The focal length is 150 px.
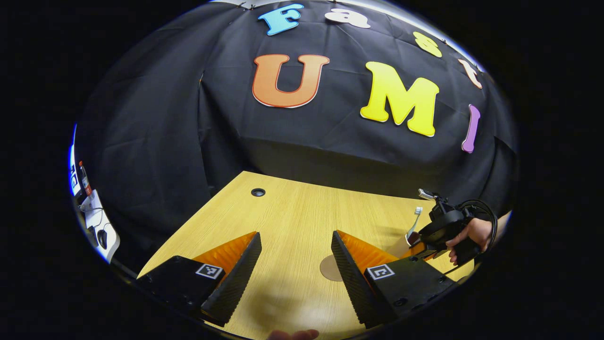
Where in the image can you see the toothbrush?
(415, 219)

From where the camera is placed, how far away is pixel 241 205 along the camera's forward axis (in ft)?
1.418

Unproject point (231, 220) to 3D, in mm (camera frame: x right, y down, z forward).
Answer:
(-191, 146, 364)

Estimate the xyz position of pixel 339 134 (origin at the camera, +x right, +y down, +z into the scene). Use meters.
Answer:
(0.144, -0.163, 0.537)

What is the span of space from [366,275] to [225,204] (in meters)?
0.454

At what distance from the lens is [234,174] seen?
27.26 inches

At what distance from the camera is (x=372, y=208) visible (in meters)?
0.511

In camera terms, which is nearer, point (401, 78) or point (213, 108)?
point (401, 78)

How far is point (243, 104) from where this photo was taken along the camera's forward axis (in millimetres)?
537

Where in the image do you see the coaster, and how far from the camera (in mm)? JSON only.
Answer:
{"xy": [329, 268], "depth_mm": 265}

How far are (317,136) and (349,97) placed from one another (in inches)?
8.50

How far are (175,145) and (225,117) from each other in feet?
0.863

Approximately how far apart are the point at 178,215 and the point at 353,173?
835 millimetres

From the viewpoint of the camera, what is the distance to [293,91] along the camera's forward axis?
0.500 meters

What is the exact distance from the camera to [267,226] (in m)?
0.372

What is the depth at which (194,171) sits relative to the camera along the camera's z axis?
589mm

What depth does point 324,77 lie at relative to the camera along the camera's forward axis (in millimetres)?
460

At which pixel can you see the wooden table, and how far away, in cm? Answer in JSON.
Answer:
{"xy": [292, 208], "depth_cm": 46.7}
